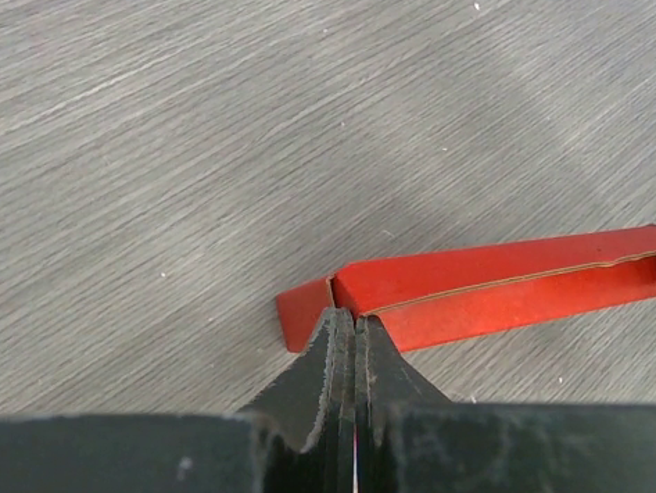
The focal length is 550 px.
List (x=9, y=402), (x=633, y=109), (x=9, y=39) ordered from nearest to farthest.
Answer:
(x=9, y=402) → (x=9, y=39) → (x=633, y=109)

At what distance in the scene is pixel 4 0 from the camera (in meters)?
0.232

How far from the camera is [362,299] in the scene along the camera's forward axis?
143 mm

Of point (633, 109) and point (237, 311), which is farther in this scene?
point (633, 109)

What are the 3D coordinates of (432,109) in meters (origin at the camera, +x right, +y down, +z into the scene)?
(0.053, -0.069, 0.273)

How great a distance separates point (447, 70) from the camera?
0.925 feet

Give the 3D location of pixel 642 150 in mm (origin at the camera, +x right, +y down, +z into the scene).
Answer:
(184, -56, 305)

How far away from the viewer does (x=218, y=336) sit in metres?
0.221

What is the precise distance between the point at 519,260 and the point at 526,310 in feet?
0.076

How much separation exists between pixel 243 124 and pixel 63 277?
97 mm

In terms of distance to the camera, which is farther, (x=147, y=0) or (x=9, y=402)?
(x=147, y=0)

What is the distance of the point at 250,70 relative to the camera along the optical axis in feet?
0.829

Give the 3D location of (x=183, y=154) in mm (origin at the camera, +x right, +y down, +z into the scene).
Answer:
(-60, -39, 235)

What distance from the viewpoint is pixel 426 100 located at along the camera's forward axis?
274 millimetres

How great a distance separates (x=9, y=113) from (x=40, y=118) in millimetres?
11

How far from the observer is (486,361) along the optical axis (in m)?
0.248

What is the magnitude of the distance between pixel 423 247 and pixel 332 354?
0.152 metres

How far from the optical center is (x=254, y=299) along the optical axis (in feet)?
0.749

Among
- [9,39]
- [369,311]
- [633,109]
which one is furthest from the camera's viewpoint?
[633,109]

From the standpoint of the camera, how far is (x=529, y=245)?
0.554 ft

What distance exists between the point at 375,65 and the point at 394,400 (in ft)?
0.715

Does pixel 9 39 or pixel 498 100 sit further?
pixel 498 100

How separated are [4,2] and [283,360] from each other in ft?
0.606
